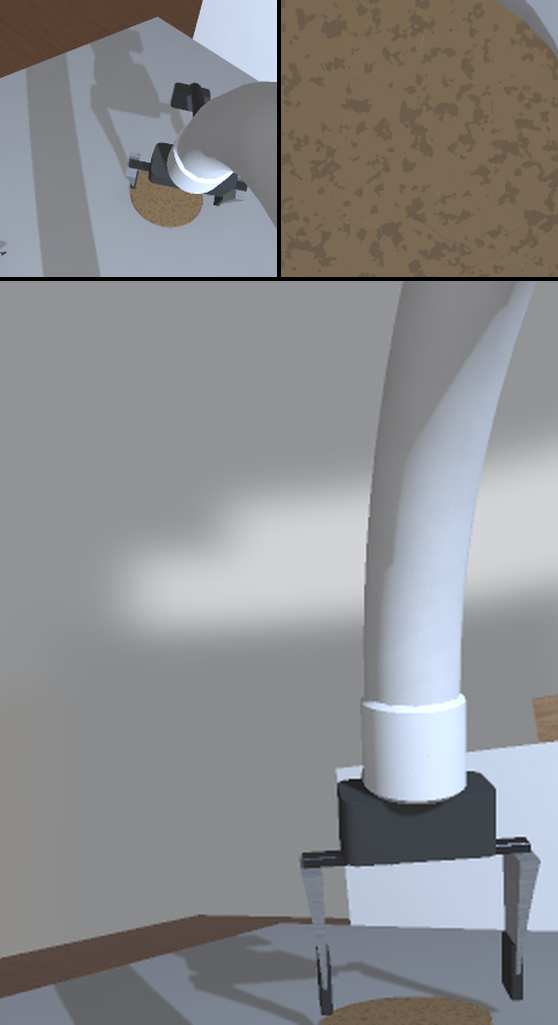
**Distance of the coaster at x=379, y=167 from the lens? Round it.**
It's about 0.12 m away.

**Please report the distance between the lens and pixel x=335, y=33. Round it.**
0.11 m.

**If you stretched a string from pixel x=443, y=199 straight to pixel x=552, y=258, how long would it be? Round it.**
I'd say 0.03 m.

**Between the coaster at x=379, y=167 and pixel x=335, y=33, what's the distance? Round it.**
Approximately 0.03 m.

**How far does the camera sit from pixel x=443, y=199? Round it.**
Maybe 0.12 m.

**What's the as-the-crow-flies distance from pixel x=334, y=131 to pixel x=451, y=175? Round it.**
Roughly 0.03 m.

